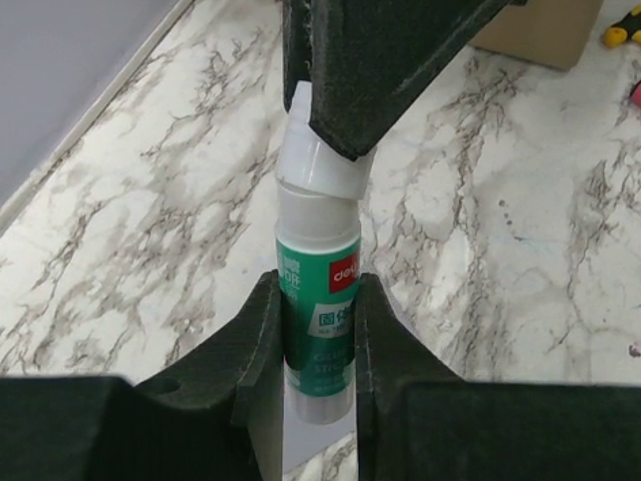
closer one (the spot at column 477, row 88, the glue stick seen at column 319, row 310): the glue stick seen at column 319, row 310
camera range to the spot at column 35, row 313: 50.2 centimeters
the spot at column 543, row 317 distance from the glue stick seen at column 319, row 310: 34.3 centimeters
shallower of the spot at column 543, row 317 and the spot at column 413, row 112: the spot at column 543, row 317
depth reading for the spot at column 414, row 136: 50.7 centimeters
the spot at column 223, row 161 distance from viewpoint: 53.7 centimeters
